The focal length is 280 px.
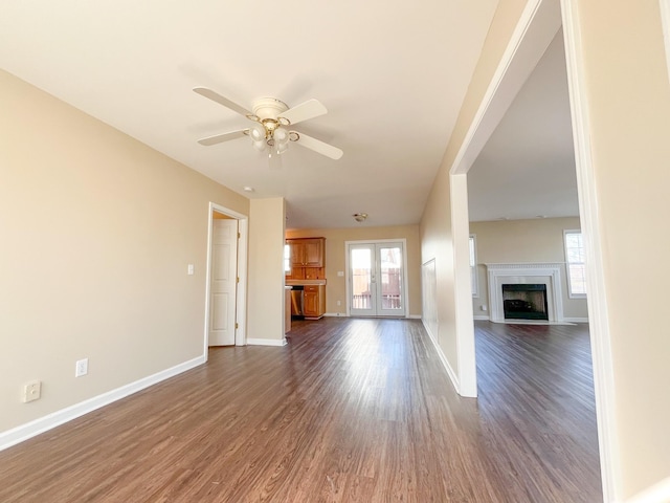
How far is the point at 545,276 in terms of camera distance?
634 cm

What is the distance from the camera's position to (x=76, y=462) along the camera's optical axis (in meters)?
1.63

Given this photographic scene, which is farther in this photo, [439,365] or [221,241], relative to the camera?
[221,241]

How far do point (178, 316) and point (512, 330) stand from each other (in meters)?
5.64

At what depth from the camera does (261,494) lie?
1.37m

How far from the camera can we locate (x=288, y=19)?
1438mm

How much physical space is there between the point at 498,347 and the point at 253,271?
388cm

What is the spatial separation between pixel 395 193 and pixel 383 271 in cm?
324

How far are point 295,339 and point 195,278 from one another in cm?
213

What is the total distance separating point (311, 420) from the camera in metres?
2.05

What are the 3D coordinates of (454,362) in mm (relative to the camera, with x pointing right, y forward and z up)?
(1139, 2701, -1050)

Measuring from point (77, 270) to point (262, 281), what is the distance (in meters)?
2.51

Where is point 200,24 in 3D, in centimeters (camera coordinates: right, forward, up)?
(-69, 146, 117)

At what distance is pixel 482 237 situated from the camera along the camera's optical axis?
6738 millimetres

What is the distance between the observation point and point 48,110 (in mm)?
2010

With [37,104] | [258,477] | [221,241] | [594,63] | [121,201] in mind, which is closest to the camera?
[594,63]

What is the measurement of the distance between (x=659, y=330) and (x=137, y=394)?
3.35m

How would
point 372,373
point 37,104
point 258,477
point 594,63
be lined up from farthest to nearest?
point 372,373 → point 37,104 → point 258,477 → point 594,63

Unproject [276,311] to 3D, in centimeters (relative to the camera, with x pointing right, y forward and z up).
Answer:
(-91, 444, -94)

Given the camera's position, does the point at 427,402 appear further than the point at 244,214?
No

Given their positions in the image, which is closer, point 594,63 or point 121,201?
point 594,63

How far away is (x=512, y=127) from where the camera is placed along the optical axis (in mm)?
2523

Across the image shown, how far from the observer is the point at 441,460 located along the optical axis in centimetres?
160
